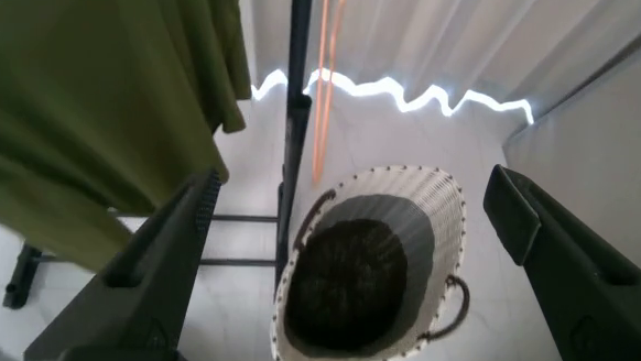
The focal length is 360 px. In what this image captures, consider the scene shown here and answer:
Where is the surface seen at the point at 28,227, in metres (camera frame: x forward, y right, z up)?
(0.355, -0.291, -0.047)

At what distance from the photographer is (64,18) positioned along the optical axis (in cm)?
32.5

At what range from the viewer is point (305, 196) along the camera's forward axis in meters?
1.26

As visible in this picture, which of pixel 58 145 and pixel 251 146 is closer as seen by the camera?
pixel 58 145

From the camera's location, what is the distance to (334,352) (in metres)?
0.84

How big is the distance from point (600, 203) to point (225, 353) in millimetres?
1199

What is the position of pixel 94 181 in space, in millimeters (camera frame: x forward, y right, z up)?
(417, -264, -1)

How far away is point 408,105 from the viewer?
149.8cm

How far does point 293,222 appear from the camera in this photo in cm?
119.4

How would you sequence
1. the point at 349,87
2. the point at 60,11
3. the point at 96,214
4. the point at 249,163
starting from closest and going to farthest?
the point at 60,11
the point at 96,214
the point at 249,163
the point at 349,87

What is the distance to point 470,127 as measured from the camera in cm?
150.6

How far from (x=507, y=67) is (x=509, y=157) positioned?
1.181 feet

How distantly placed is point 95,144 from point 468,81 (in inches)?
55.01

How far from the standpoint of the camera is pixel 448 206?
0.85 meters

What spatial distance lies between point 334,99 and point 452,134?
1.675 ft

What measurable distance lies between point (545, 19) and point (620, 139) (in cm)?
47.1

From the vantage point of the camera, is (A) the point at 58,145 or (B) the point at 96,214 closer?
(A) the point at 58,145

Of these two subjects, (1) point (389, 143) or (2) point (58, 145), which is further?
(1) point (389, 143)

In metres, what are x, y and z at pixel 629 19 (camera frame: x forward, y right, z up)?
(1.120, 0.997, 0.521)

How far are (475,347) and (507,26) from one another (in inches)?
42.39

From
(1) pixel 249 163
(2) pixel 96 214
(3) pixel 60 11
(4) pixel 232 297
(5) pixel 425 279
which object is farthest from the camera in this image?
(1) pixel 249 163

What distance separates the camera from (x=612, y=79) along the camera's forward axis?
42.43 inches

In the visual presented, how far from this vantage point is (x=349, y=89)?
1484mm
